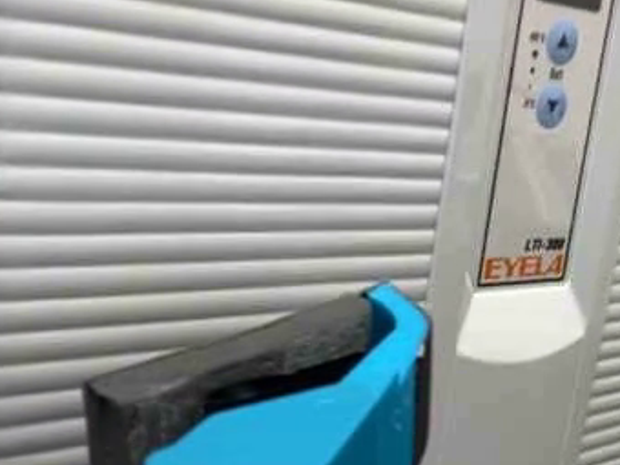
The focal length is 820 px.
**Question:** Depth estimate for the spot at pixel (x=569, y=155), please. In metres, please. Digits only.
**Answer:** 0.247

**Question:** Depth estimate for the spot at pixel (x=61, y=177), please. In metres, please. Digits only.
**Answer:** 0.177

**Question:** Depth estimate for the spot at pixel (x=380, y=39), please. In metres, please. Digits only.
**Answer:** 0.205

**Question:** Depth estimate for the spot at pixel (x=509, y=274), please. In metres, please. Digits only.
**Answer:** 0.247

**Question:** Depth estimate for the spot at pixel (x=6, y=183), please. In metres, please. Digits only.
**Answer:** 0.173

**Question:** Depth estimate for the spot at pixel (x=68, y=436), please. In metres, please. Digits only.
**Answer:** 0.191

